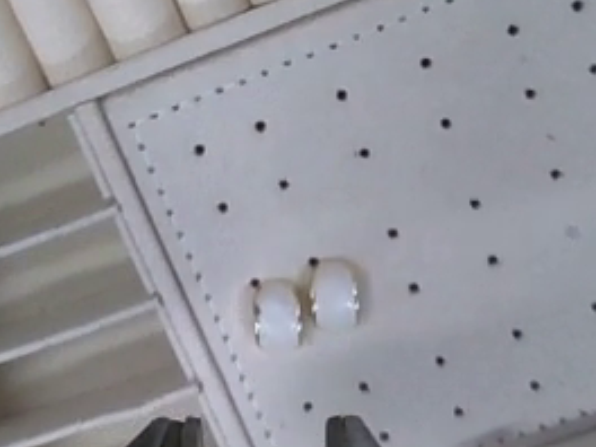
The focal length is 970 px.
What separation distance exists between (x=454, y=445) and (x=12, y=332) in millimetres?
95

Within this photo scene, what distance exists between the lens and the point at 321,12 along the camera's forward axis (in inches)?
6.94

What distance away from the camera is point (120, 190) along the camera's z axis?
7.15 inches

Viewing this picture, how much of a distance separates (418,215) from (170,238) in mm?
47

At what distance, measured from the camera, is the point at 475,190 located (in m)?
0.184

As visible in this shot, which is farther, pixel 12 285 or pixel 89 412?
pixel 12 285

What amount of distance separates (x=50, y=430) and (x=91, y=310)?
2.5 centimetres

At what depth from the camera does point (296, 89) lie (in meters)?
0.179

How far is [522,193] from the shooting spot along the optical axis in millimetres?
184

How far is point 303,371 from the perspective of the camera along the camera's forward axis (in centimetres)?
19.3

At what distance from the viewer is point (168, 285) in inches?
7.36

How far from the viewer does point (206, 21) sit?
18.0 centimetres

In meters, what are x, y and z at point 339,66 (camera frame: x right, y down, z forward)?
(0.008, -0.028, 0.178)

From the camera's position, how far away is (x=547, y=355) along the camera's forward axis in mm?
192

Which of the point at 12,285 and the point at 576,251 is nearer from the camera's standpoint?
the point at 576,251

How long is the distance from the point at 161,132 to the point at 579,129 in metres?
0.077

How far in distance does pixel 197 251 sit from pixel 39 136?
2.02 inches

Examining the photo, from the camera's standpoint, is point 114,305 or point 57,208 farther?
point 57,208

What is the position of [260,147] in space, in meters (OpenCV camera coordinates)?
(-0.007, -0.014, 0.182)

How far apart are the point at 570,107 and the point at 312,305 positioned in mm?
61

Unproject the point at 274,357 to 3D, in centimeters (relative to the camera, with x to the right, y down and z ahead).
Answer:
(-0.5, 2.7, 19.3)
